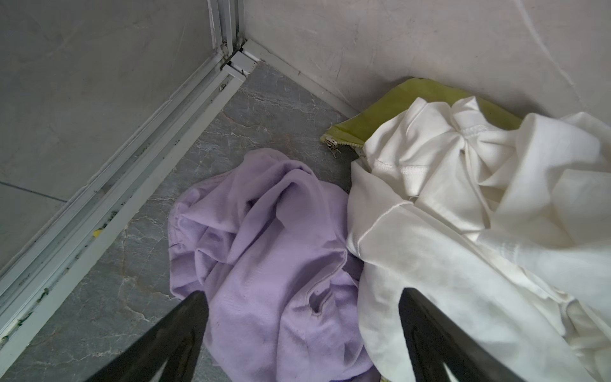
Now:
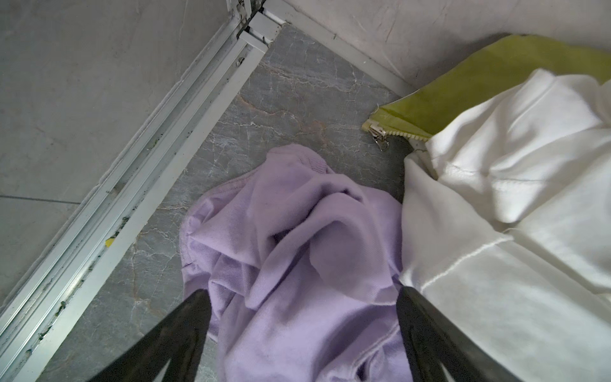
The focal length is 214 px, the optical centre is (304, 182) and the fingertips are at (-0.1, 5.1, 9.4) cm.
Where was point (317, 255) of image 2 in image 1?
[281, 210]
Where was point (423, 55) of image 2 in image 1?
[362, 89]
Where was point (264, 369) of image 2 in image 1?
[241, 308]
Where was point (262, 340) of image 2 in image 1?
[239, 283]
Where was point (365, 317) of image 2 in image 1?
[317, 265]
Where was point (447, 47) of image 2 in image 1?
[377, 84]
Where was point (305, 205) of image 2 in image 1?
[273, 178]
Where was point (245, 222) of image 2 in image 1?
[227, 202]
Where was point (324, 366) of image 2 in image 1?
[287, 303]
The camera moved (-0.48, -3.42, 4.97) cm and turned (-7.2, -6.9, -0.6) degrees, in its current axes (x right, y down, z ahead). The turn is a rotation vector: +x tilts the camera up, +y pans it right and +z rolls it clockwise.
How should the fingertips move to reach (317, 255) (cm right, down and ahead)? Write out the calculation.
In image 1: (281, 210)
Lens distortion: small
Without the rotation = (281, 210) rotated by (7.2, 6.9, 0.6) degrees = (307, 183)
Shift in y = 183 - 255 = -72 px
Pixels from centre = 183 - 182 = 1 px
Depth = (focal length * move down - pixels from centre * move ahead) / shift = (214 * (-3.42) - 1 * 4.97) / (-72) = (-731.88 - 4.97) / (-72) = -736.85 / (-72) = 10.2 cm
Right of the camera: about 0.6 cm
Down from the camera: about 3.3 cm
From the fingertips = (right, down, depth) - fingertips = (0.6, 3.3, 10.2) - (-0.1, 5.1, 9.4) = (0.7, -1.8, 0.8) cm
Between the fingers? no
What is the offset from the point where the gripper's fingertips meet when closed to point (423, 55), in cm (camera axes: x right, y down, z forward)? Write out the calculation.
In image 1: (362, 89)
Lens distortion: small
Without the rotation = (362, 89) rotated by (7.2, 6.9, 0.6) degrees = (397, 51)
Shift in x = 397 - 423 = -26 px
Pixels from centre = 397 - 304 = 93 px
Depth = (focal length * move right - pixels from centre * move ahead) / shift = (214 * (-0.48) - 93 * 4.97) / (-26) = (-102.72 - 462.21) / (-26) = -564.93 / (-26) = 21.7 cm
Right of the camera: about 12.1 cm
Down from the camera: about -12.0 cm
From the fingertips = (right, down, depth) - fingertips = (12.1, -12.0, 21.7) - (-0.1, 5.1, 9.4) = (12.2, -17.1, 12.3) cm
Between the fingers? no
